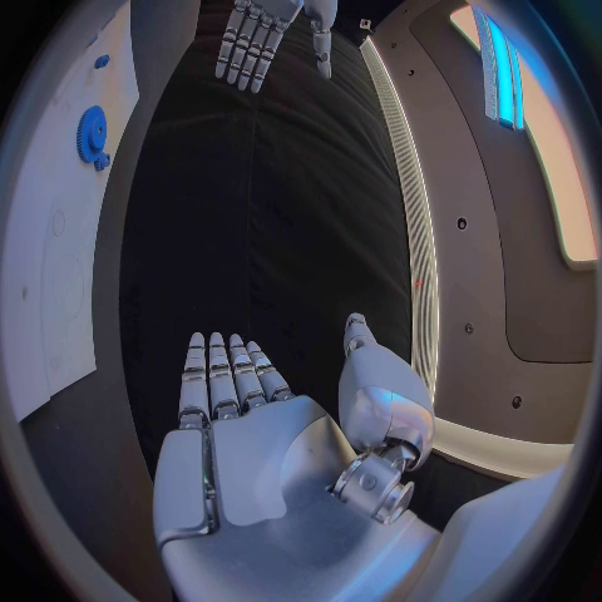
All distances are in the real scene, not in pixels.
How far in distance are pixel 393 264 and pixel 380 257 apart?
0.159 meters

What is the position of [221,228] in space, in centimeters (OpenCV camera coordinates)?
(-27.9, -21.5, 57.9)

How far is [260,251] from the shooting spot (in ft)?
2.128

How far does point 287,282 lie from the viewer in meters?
0.700

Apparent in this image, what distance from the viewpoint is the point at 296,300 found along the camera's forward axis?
716 millimetres

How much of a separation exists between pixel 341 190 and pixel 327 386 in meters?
0.844

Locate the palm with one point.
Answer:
(251, 457)

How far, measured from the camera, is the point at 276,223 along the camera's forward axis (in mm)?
683

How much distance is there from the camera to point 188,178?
51.6cm

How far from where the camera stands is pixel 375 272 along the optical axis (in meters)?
0.979

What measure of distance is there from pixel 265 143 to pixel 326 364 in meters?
0.885

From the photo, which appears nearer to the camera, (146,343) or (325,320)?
(146,343)

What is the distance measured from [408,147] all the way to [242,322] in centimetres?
185.4

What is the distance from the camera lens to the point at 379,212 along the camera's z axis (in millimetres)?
1030

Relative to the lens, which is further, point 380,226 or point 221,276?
point 380,226

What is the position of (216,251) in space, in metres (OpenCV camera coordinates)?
(-0.290, -0.144, 0.571)

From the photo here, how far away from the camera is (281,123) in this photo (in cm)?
69.8
